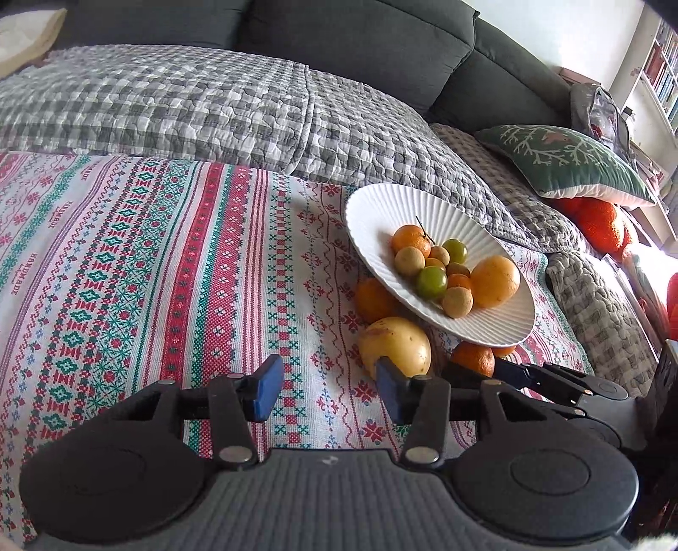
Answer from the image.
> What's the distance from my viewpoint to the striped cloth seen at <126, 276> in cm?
18.6 cm
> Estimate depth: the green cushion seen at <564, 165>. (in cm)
45.0 cm
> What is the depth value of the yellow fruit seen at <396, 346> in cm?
18.9 cm
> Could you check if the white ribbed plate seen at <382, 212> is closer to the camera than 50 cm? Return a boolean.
true
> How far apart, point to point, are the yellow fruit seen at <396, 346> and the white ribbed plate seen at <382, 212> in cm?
16.0 cm
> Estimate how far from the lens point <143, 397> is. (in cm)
8.0 cm
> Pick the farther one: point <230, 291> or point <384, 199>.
point <384, 199>
